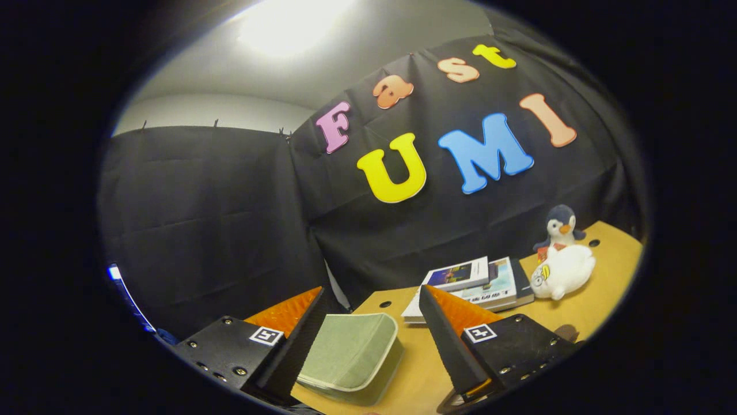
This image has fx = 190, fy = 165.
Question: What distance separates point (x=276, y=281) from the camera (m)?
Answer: 0.819m

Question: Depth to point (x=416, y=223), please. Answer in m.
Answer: 0.854m

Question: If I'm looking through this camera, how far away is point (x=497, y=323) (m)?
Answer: 0.065m

